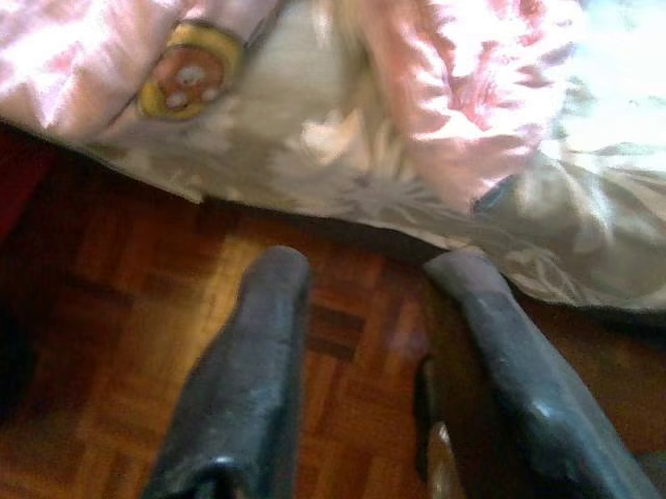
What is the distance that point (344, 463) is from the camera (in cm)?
69.5

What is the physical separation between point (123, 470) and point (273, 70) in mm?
782

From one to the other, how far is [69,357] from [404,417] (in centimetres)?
65.4

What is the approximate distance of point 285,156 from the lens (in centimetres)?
33.3

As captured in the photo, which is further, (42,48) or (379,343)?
(379,343)

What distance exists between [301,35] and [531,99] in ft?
0.52

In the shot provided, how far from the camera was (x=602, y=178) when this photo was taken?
0.29m

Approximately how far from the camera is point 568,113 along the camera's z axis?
286mm

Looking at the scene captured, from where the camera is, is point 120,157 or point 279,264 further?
point 120,157

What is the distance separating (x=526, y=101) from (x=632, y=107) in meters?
0.09

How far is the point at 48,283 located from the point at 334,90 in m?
0.81

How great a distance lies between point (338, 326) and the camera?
2.351 feet

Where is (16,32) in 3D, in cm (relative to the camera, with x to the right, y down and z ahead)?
(-22.0, -14.9, 28.8)

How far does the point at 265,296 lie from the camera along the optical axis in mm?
75

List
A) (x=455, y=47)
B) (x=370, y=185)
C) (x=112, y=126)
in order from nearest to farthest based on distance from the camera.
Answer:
(x=455, y=47) < (x=112, y=126) < (x=370, y=185)

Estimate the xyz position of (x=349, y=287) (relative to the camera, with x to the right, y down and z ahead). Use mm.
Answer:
(23, 66, 720)

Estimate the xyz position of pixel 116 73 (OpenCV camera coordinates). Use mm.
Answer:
(-137, -110, 260)

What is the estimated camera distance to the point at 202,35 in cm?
25.7

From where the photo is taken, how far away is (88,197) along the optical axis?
2.755ft

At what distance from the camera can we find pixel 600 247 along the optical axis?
0.32 metres

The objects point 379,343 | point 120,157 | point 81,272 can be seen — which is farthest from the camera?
point 81,272

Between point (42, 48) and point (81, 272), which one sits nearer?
point (42, 48)

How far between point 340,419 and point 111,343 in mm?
467
